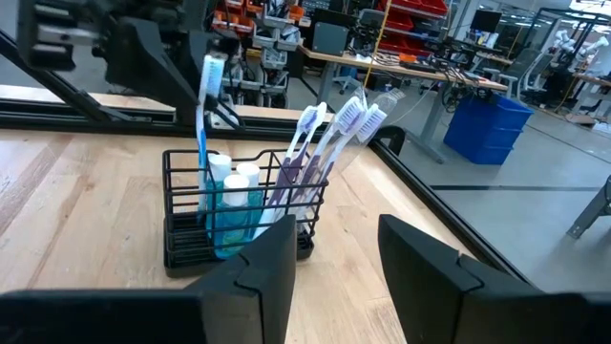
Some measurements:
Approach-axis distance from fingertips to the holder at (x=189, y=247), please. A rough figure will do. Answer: 17 centimetres.
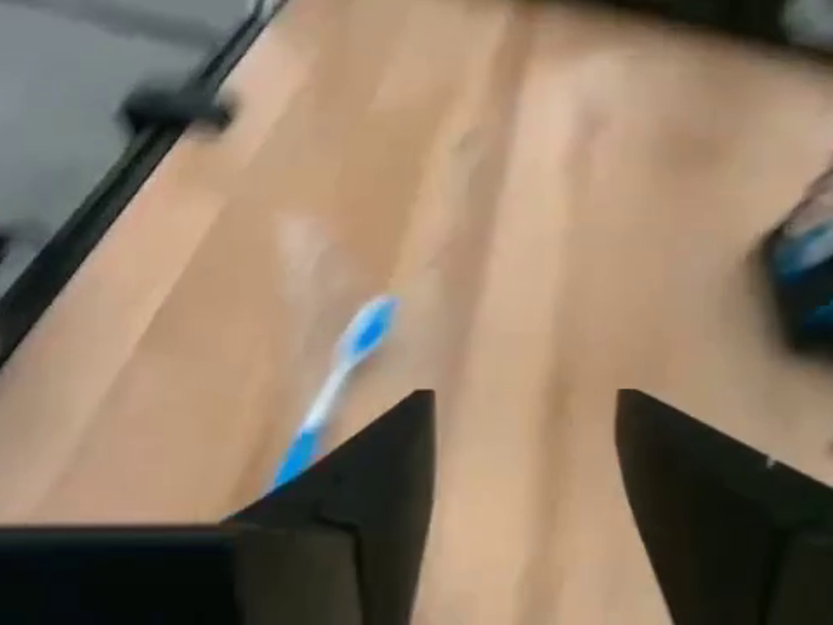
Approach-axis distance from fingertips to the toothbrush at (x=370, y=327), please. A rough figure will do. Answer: 14 centimetres.
